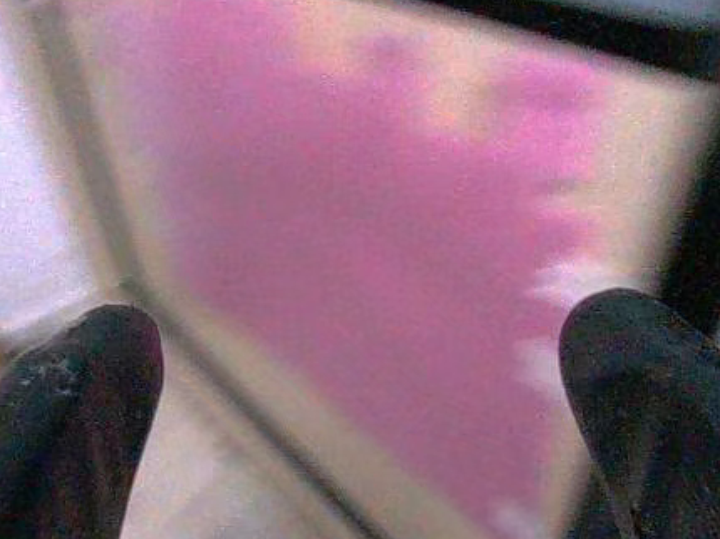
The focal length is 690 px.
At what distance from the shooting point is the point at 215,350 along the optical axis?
860 millimetres

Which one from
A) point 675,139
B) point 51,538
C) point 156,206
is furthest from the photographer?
point 156,206

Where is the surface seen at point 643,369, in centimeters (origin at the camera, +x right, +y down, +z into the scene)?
(3.3, 1.2, 8.1)

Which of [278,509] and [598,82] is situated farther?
[278,509]

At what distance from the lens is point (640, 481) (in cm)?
8.0

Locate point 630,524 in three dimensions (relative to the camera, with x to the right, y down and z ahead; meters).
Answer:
(0.033, 0.031, 0.083)

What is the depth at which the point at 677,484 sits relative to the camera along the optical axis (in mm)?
73

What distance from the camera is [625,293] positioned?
3.88 inches

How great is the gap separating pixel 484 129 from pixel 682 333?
0.873ft

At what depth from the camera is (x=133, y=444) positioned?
8.4cm

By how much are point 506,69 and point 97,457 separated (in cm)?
27.9

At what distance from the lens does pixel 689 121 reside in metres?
0.265

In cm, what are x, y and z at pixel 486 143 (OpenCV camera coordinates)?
(6.2, -6.2, 34.1)

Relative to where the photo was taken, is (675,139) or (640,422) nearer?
(640,422)

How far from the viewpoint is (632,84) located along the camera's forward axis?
274 mm

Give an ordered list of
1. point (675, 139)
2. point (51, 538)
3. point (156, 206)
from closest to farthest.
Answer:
1. point (51, 538)
2. point (675, 139)
3. point (156, 206)

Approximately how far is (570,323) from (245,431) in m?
0.873

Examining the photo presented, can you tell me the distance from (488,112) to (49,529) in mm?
299

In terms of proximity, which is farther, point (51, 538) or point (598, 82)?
point (598, 82)

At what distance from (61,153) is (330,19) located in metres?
0.677

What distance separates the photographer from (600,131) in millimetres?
292

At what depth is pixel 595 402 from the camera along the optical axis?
0.302ft

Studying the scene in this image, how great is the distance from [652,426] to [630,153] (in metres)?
0.233
